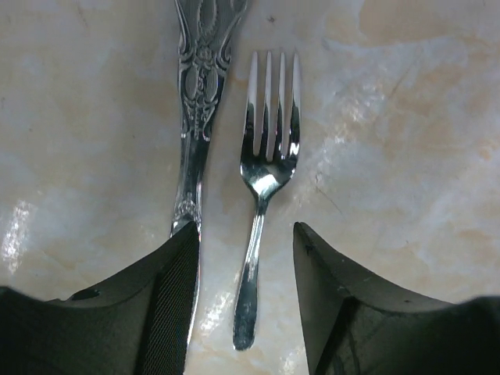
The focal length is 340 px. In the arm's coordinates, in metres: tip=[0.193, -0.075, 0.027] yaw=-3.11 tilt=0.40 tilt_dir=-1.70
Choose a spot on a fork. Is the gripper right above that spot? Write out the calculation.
Fork: at (266, 173)
Spot straight below the gripper: (244, 213)
Gap right in the image ≈ 0.010 m
Gap up in the image ≈ 0.023 m
Image right, in the arm's axes = (cos(yaw), sin(yaw)) = (cos(-3.11), sin(-3.11)) = (-1.000, -0.032)
Image up, in the arm's axes = (-sin(yaw), cos(yaw)) = (0.032, -1.000)
Move = gap right × image right + gap up × image up = 0.010 × (-1.000, -0.032) + 0.023 × (0.032, -1.000) = (-0.009, -0.023) m
Goal = tip + move = (0.193, -0.075) + (-0.009, -0.023) = (0.184, -0.098) m
Distance to move = √((-0.009)² + (-0.023)²) = 0.025 m
Lined up (within 0.02 m)? 0.025 ≥ 0.02, so no
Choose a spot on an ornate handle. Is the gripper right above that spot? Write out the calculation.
Ornate handle: at (209, 17)
Spot straight below the gripper: (244, 213)
Gap right in the image ≈ -0.012 m
Gap up in the image ≈ 0.084 m
Image right, in the arm's axes = (cos(yaw), sin(yaw)) = (cos(-3.11), sin(-3.11)) = (-1.000, -0.032)
Image up, in the arm's axes = (-sin(yaw), cos(yaw)) = (0.032, -1.000)
Move = gap right × image right + gap up × image up = -0.012 × (-1.000, -0.032) + 0.084 × (0.032, -1.000) = (0.015, -0.084) m
Goal = tip + move = (0.193, -0.075) + (0.015, -0.084) = (0.208, -0.159) m
Distance to move = √(0.015² + (-0.084)²) = 0.085 m
Lined up (within 0.02 m)? 0.085 ≥ 0.02, so no
